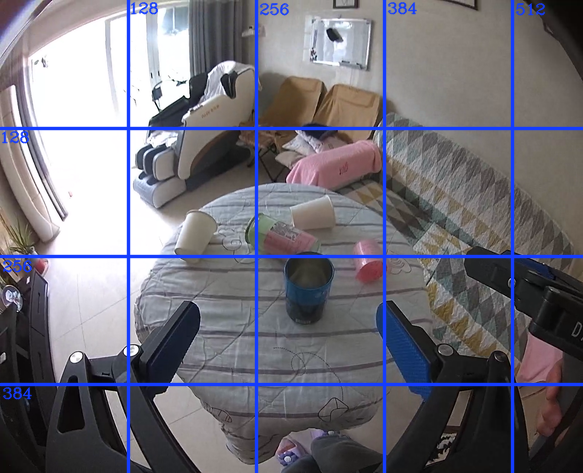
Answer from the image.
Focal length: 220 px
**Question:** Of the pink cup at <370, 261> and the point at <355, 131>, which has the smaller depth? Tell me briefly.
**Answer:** Looks like the pink cup at <370, 261>.

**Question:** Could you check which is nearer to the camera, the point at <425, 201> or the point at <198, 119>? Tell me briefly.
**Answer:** the point at <425, 201>

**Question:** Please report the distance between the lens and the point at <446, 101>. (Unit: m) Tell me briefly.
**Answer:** The depth is 0.91m.

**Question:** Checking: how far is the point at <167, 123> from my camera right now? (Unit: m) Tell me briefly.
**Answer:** Close to 1.72m.

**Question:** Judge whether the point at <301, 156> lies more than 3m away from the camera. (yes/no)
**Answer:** no

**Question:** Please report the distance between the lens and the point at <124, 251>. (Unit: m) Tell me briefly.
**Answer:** I'd estimate 1.34m.

